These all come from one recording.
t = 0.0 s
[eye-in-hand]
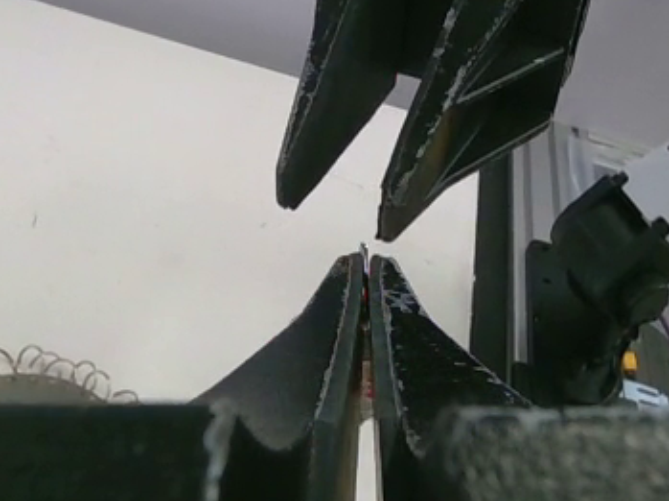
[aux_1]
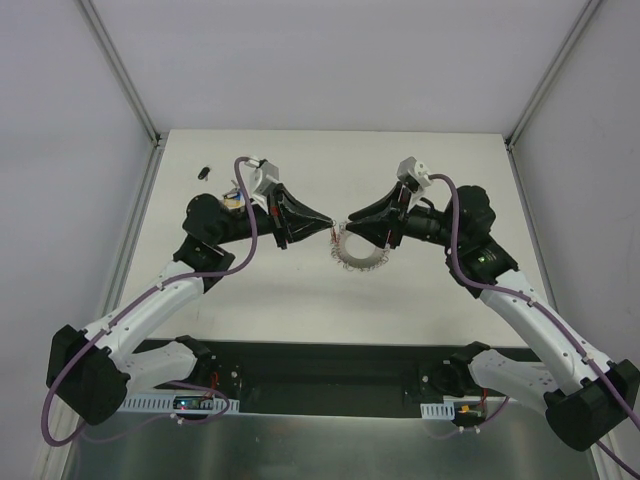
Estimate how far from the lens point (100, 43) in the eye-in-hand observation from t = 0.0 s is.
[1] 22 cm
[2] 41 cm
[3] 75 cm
[3]

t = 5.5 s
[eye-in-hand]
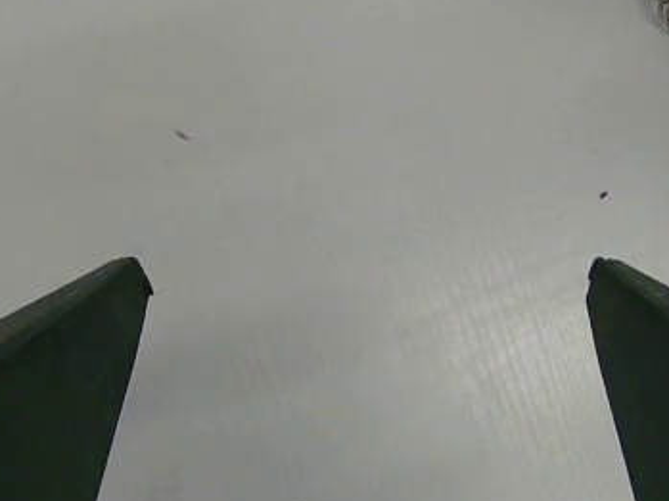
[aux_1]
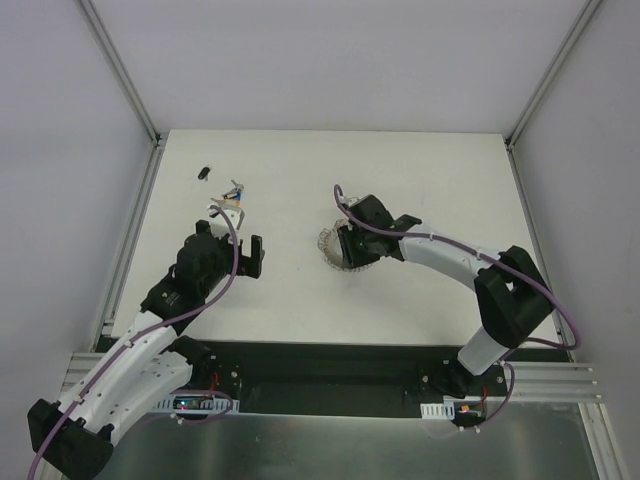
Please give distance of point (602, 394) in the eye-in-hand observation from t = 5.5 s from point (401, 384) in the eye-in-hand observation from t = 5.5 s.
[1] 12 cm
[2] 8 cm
[2]

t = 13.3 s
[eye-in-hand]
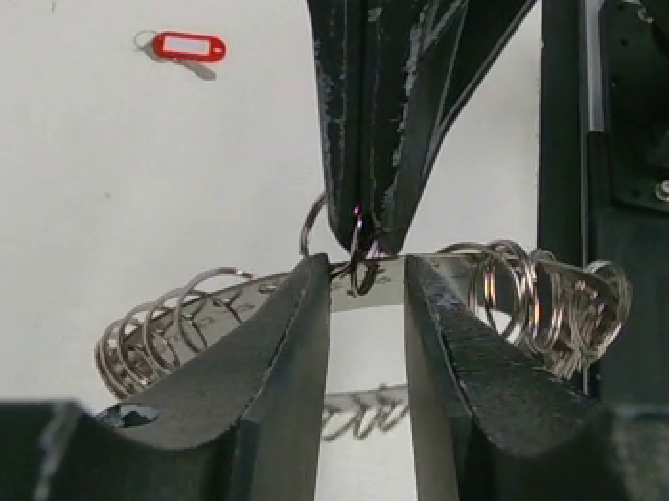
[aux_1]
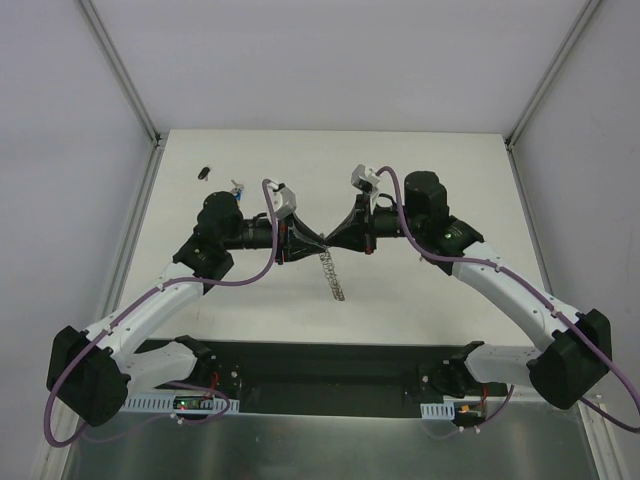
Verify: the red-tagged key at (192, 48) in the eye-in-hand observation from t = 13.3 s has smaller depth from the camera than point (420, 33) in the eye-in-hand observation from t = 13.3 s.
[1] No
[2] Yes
[1]

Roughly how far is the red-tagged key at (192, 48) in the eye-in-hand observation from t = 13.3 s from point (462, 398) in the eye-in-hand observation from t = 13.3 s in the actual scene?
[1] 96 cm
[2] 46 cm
[2]

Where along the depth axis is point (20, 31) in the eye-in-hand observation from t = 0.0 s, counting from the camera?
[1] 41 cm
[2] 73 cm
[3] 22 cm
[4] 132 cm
[2]

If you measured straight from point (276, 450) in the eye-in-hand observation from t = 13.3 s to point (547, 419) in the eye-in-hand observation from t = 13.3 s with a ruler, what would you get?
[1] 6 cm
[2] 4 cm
[2]

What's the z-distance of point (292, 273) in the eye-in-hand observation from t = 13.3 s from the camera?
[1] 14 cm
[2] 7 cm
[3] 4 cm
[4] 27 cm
[1]

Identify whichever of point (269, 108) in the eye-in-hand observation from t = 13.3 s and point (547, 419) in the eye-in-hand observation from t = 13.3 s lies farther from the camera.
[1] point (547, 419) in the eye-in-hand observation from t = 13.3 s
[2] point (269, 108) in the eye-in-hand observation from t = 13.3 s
[2]

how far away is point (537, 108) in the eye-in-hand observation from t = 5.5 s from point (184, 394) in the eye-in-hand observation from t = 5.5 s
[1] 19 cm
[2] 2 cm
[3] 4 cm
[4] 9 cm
[1]

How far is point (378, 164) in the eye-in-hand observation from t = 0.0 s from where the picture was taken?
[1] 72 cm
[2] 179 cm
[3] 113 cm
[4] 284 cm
[1]

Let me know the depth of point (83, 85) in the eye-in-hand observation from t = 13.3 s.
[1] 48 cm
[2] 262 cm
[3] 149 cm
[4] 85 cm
[1]

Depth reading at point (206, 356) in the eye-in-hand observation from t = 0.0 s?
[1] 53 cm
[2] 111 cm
[1]

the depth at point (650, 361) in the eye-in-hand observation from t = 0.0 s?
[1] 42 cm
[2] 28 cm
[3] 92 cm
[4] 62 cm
[4]

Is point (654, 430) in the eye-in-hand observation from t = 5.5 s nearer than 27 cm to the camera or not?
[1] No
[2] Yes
[2]

